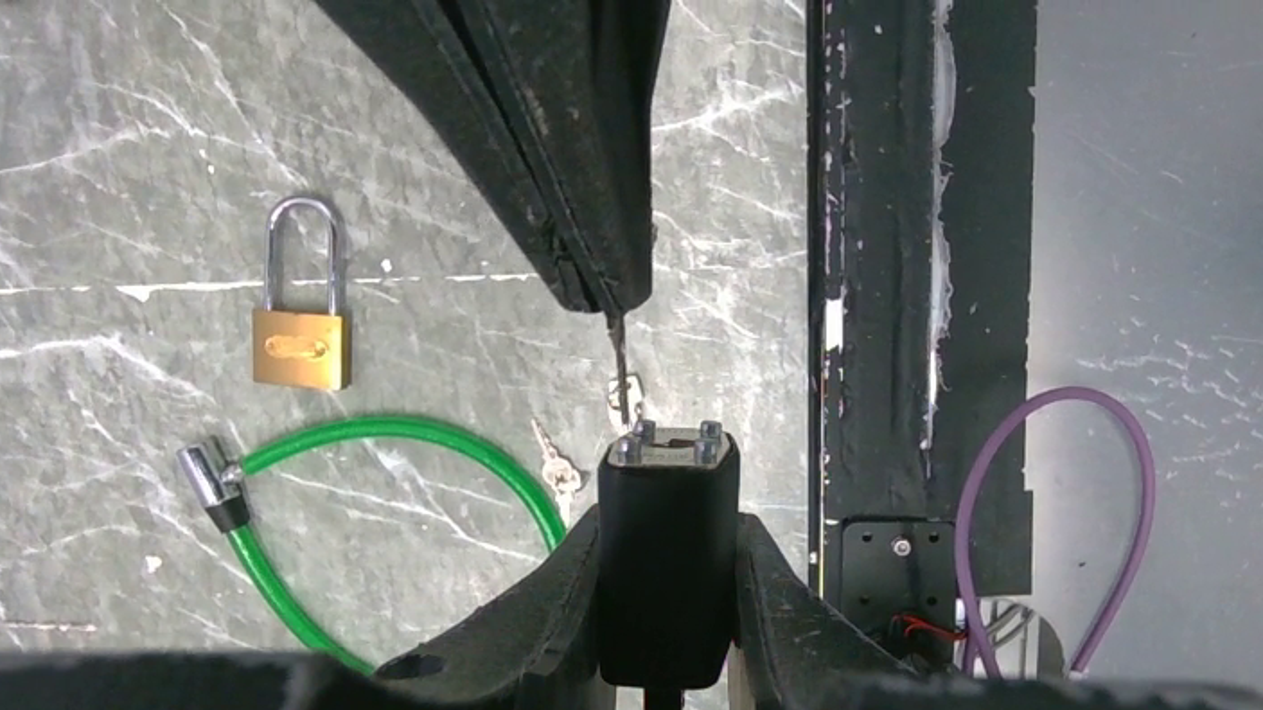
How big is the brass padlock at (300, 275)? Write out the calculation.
Physical span ≈ 11.5 cm
Endpoints: (300, 196), (300, 385)
Span in the image = 385 - 196 = 189 px
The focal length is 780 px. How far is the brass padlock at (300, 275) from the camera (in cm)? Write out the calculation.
Distance from the camera = focal length × physical span / span in the image = 780 × 11.5 / 189 = 47.5 cm
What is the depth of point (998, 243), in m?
0.443
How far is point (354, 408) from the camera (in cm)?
48.7
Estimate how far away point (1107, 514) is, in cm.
46.4
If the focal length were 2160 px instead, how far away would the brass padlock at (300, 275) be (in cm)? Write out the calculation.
Distance from the camera = focal length × physical span / span in the image = 2160 × 11.5 / 189 = 131.4 cm
